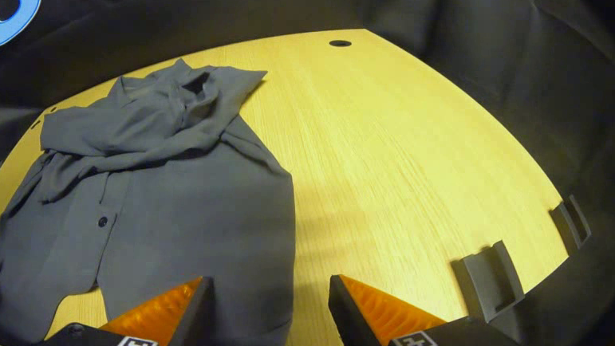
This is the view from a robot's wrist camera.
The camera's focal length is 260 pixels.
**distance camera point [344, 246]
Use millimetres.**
Roughly 207 mm.

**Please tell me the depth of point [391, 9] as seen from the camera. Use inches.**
Around 21.8 in.

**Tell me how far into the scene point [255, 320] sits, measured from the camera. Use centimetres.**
15.8 cm from the camera.

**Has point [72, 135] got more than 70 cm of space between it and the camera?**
No.

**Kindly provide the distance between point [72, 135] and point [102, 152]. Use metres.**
It's about 0.088 m.

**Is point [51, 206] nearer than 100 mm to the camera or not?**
No.

